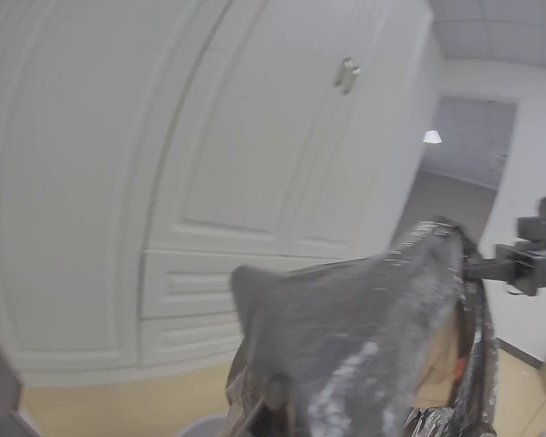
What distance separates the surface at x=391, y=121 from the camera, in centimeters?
79 cm.

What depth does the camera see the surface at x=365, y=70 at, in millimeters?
631 mm.

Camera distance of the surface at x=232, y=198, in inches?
22 in.

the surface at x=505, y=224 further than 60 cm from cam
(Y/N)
Y.

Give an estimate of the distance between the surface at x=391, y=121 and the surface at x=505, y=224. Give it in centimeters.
190 cm.

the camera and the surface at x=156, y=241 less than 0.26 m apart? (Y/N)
N.

